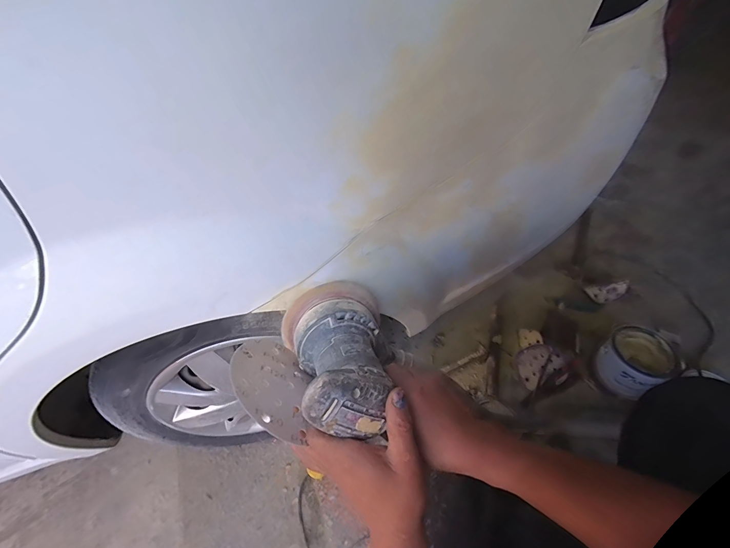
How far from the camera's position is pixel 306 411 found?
32.1 centimetres

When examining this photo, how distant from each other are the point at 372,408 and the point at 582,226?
1294mm

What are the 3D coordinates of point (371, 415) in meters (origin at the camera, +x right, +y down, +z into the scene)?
(0.007, 0.141, 0.327)

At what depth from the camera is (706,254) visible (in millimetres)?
1174

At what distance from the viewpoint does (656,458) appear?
47.1 cm

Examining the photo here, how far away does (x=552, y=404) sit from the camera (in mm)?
863

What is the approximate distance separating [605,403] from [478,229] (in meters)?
0.671

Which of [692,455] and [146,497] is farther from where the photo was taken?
[146,497]

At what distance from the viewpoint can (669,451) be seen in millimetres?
468

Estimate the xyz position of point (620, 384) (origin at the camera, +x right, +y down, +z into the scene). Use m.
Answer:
(0.656, 0.284, 0.847)

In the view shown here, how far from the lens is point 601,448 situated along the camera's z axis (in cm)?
81.3

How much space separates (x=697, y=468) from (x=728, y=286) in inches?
34.37

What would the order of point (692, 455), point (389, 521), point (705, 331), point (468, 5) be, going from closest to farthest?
point (389, 521)
point (468, 5)
point (692, 455)
point (705, 331)

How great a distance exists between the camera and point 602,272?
1.131 metres

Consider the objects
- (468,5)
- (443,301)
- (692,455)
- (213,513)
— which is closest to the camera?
(468,5)

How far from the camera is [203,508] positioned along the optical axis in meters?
0.812

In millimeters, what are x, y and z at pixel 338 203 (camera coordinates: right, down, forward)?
(-34, -89, 418)

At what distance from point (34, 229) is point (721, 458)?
83.2 cm

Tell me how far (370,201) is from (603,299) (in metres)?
0.990

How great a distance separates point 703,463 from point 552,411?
43.2 cm

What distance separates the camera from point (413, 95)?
38.2cm

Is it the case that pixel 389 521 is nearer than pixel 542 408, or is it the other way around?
pixel 389 521

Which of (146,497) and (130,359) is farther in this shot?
(146,497)
